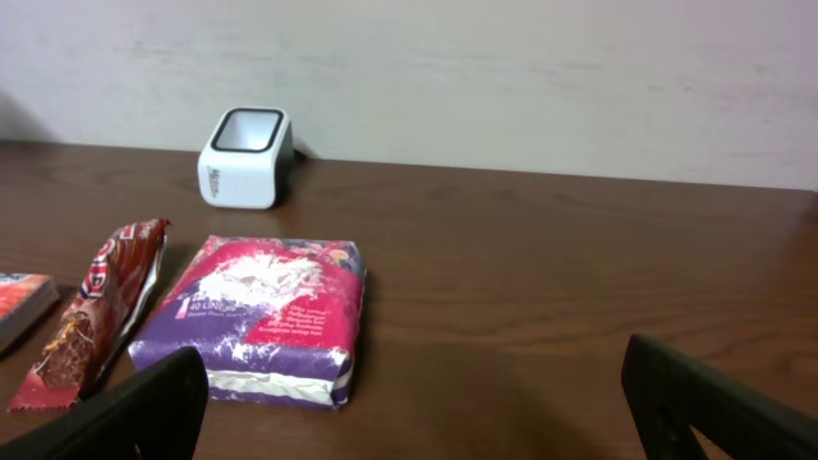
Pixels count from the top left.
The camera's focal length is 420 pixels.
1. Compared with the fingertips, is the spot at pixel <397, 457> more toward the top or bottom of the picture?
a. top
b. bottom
b
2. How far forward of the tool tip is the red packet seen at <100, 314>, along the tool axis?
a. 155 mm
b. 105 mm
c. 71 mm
a
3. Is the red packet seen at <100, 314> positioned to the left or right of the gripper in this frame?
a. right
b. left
b
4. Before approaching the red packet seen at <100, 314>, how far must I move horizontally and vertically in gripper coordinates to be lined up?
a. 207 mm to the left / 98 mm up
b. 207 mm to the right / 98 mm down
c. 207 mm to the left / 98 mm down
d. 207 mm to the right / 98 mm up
c
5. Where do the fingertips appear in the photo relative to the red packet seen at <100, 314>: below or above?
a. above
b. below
b
